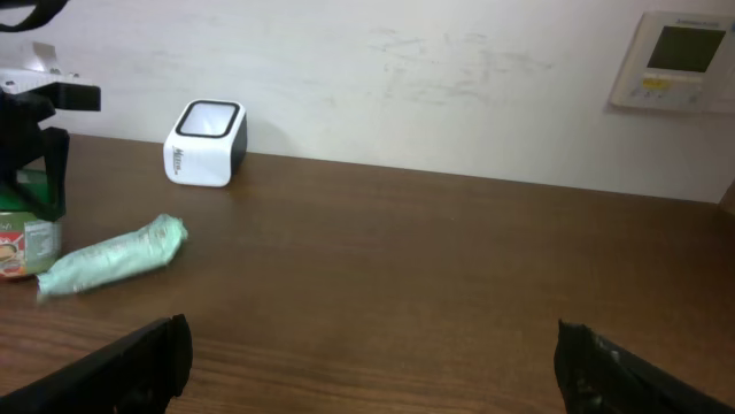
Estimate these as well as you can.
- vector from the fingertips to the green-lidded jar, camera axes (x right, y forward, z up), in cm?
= (-28.5, 22.0, 1.0)
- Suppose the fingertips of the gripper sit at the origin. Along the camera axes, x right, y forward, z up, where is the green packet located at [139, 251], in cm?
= (-20.2, 23.9, -0.6)
